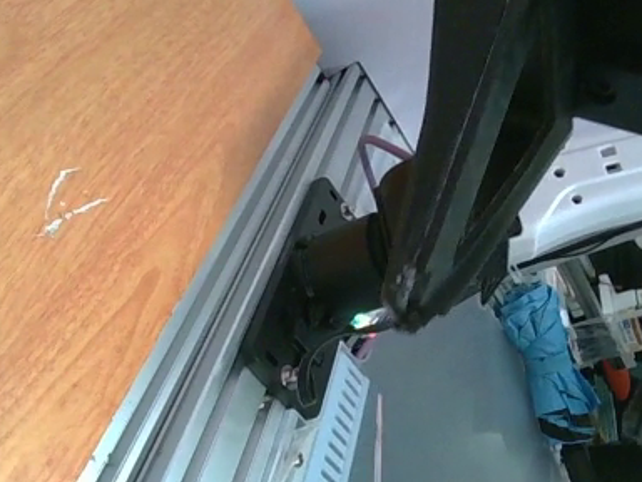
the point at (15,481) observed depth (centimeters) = 25.2
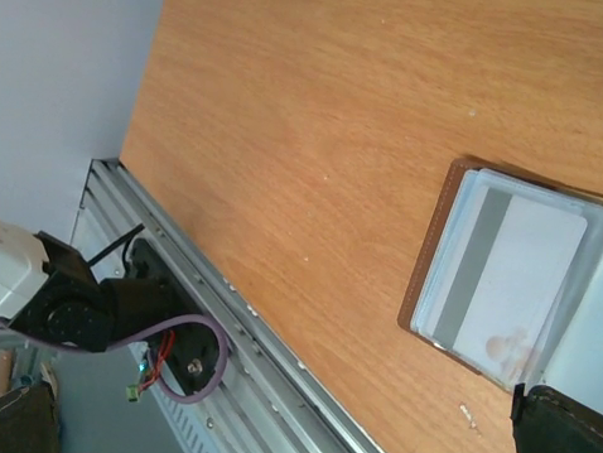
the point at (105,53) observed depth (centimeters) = 64.3
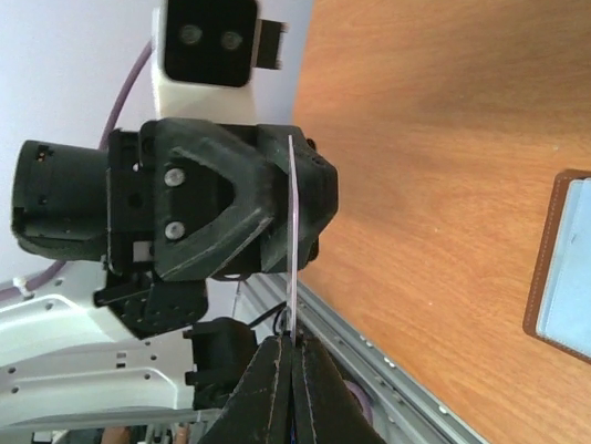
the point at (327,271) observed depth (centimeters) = 52.4
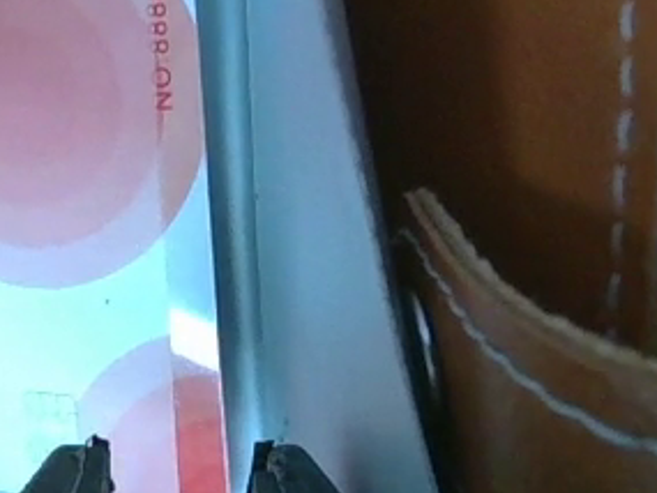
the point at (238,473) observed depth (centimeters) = 12.3
